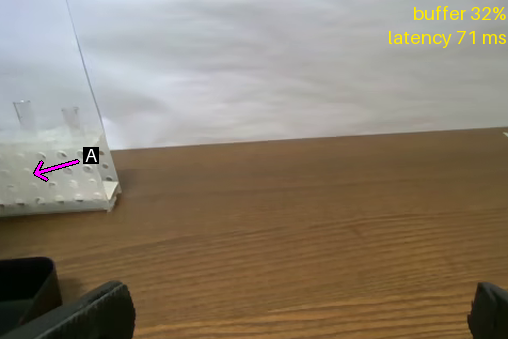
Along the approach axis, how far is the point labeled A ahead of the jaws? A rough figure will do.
roughly 262 millimeters
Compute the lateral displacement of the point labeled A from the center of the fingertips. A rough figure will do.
329 millimeters to the left
